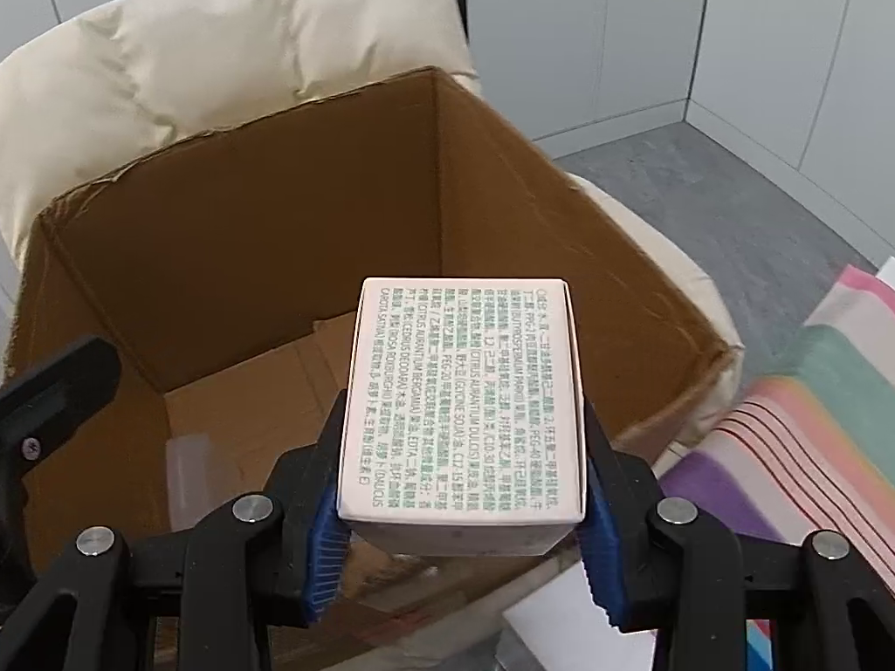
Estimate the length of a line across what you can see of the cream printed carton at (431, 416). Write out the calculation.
True size ≈ 4.3 cm
Edge pixels: (345, 416), (584, 418)
Apparent size = √((584 - 345)² + (418 - 416)²) = 239 px
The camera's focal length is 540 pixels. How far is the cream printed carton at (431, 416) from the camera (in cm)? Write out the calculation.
Depth = focal length · true size / apparent size = 540 · 4.3 / 239 = 9.7 cm
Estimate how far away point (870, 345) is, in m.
0.375
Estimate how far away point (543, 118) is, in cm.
127.4
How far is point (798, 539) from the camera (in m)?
0.273
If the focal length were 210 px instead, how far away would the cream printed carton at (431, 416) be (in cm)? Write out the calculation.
Depth = focal length · true size / apparent size = 210 · 4.3 / 239 = 3.8 cm
